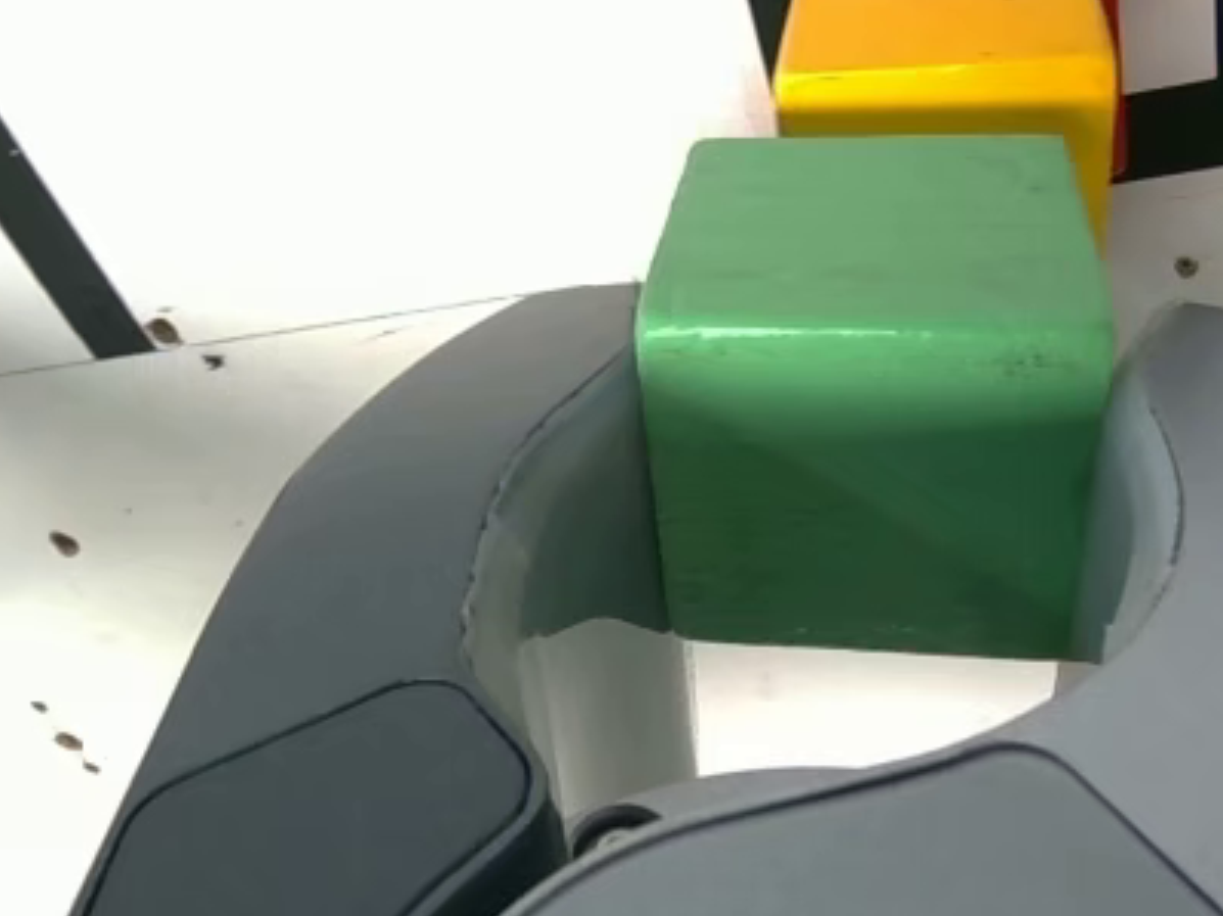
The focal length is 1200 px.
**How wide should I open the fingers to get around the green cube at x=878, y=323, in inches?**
1.5 in.

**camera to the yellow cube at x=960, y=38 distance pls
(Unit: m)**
0.143 m.

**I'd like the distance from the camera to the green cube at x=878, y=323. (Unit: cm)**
9.8 cm.

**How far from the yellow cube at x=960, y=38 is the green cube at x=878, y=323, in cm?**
6.1 cm.

